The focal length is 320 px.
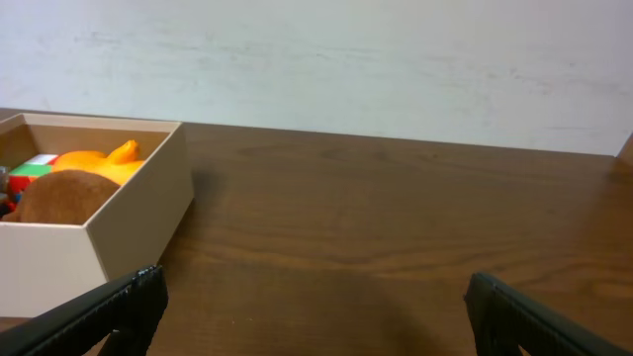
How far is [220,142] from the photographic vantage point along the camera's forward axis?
557 millimetres

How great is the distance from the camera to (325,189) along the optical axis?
1.476 ft

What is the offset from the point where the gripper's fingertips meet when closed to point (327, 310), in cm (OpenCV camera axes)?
(1.3, 8.3, 18.8)

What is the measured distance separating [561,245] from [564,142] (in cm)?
32.2

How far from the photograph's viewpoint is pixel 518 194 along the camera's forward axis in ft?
1.52

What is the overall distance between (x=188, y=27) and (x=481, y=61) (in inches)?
19.61

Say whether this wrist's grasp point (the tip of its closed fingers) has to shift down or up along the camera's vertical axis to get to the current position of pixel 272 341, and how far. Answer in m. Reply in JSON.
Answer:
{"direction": "down", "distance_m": 0.097}

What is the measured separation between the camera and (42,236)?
20.8 centimetres

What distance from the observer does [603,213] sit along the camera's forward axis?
1.421 feet

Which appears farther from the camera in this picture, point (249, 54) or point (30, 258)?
point (249, 54)

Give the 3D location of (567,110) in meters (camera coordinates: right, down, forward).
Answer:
(0.452, -0.118, 0.566)

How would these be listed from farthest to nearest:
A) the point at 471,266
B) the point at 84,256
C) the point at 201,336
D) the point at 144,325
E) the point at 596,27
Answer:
the point at 596,27, the point at 471,266, the point at 201,336, the point at 84,256, the point at 144,325

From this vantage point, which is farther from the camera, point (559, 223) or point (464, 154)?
point (464, 154)

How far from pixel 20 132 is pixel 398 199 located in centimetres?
46.5

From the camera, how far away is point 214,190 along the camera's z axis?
43.3 cm

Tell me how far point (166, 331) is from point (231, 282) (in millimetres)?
67

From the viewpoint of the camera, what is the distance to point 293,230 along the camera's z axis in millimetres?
370

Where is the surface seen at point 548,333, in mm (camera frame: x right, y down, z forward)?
(48, 32, 65)

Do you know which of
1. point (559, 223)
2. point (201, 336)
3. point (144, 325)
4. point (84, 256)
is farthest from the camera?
point (559, 223)

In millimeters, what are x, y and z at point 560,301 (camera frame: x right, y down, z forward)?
(235, 119, 303)

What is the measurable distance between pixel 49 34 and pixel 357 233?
2.096ft

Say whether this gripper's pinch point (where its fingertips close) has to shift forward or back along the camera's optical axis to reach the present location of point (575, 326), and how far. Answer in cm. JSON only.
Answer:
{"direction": "back", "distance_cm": 3.0}

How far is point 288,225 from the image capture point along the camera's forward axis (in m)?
0.38

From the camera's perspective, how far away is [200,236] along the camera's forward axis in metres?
0.35

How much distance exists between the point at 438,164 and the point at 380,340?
346 mm

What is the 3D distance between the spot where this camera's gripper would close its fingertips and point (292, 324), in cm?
19.6
